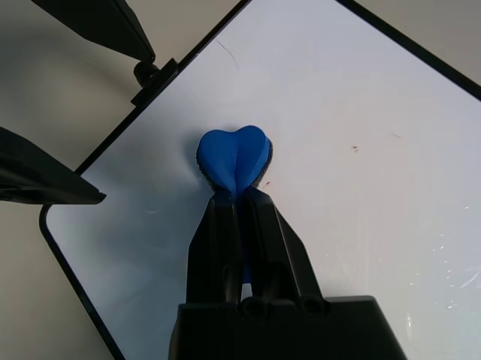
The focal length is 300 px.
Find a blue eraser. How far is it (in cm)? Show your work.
Pixel: (234, 154)
Opposite edges: (206, 178), (262, 131)
Size in pixels = √((262 - 206)² + (178 - 131)²) = 73 px
Real size ≈ 3.7 cm
Depth = focal length · real size / size in pixels = 300 · 3.7 / 73 = 15.2 cm
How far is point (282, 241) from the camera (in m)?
0.09
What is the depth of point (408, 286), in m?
0.15
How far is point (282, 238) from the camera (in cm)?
9.5
